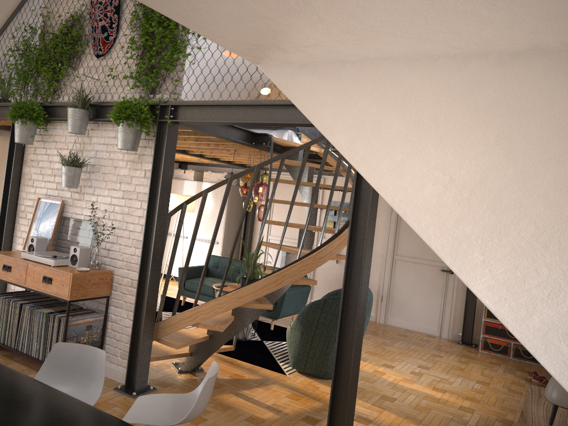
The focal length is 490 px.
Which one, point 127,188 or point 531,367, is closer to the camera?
point 127,188

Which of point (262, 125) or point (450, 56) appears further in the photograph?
point (262, 125)

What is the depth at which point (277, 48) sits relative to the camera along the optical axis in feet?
4.62

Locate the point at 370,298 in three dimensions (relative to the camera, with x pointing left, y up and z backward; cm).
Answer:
(-90, -111, -516)

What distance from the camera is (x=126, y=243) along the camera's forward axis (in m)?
4.51

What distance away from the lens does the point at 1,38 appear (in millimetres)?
5922

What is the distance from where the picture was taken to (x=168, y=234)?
9.77 metres

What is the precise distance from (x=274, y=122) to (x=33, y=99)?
121 inches

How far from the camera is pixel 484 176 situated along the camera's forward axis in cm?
124

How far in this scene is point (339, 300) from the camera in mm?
4954

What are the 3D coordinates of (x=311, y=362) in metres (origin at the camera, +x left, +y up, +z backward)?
(-0.28, -1.75, -5.05)

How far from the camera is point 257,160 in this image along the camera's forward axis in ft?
26.2

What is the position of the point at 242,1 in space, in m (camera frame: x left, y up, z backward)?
(0.09, 0.43, -1.10)

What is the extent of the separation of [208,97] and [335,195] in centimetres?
291

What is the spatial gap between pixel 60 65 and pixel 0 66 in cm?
118

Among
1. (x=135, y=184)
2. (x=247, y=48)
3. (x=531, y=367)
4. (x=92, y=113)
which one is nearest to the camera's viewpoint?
(x=247, y=48)

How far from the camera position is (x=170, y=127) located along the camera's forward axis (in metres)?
4.26

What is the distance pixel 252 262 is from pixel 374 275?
4432 millimetres

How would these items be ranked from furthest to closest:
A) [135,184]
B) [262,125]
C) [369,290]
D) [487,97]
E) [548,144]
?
1. [369,290]
2. [135,184]
3. [262,125]
4. [487,97]
5. [548,144]

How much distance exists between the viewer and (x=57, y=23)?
16.9ft

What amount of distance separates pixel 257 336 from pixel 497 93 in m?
5.64

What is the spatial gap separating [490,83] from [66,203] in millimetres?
4663

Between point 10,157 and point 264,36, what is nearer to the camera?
point 264,36
